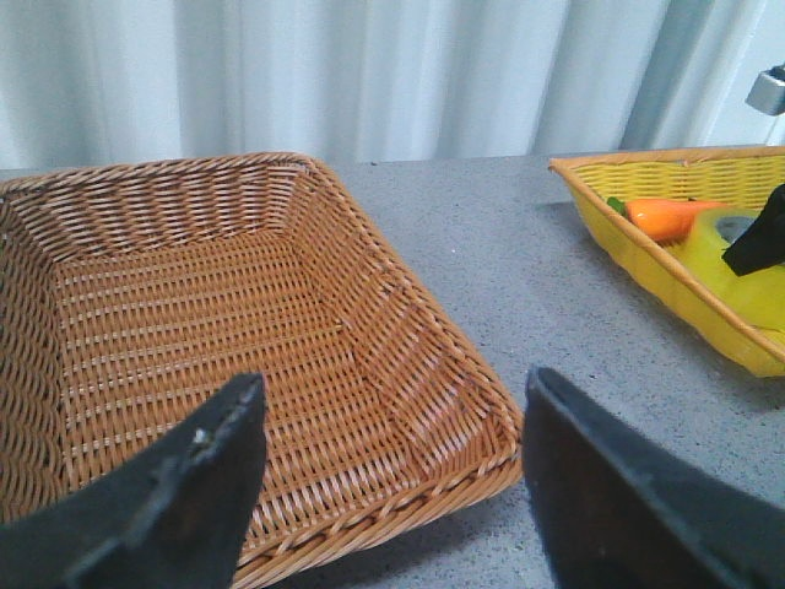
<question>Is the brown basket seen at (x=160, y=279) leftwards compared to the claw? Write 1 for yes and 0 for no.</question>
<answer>1</answer>
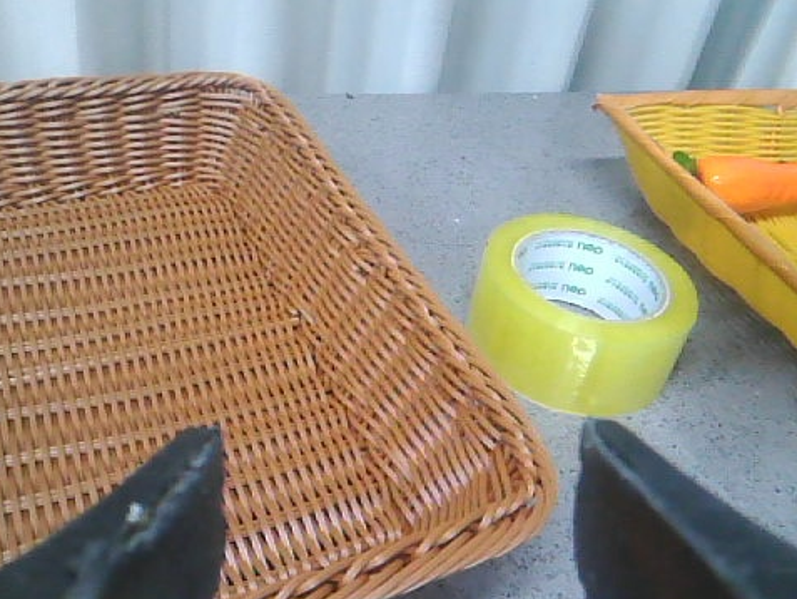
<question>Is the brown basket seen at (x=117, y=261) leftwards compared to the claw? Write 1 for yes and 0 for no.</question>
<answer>1</answer>
